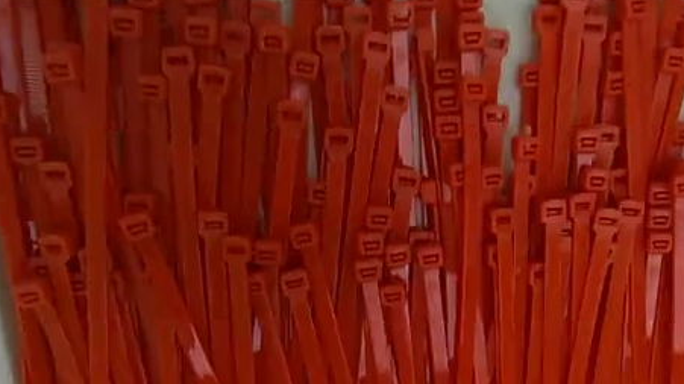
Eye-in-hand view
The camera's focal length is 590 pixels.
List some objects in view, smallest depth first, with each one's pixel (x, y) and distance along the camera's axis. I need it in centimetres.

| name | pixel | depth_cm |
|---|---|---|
| red cable tie | [126, 23] | 17.5 |
| red cable tie | [213, 84] | 18.4 |
| red cable tie | [357, 18] | 18.9 |
| red cable tie | [329, 40] | 19.0 |
| red cable tie | [395, 99] | 19.6 |
| red cable tie | [546, 20] | 20.1 |
| red cable tie | [595, 26] | 20.2 |
| red cable tie | [496, 44] | 20.3 |
| red cable tie | [495, 119] | 20.5 |

